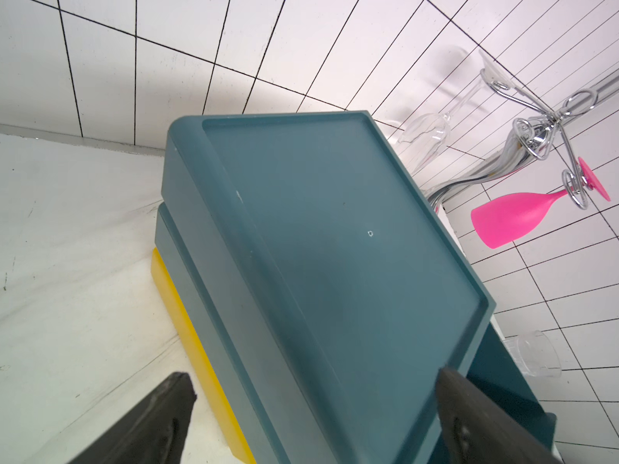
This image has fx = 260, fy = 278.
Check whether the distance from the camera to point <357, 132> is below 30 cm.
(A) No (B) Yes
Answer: (B)
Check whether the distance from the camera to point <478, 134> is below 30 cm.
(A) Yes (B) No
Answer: (B)
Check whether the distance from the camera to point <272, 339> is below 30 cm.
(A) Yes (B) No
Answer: (A)
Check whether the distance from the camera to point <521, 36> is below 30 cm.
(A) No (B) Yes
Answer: (A)
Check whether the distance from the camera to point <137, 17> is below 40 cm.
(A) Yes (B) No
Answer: (A)
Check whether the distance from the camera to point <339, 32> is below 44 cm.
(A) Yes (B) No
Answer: (A)
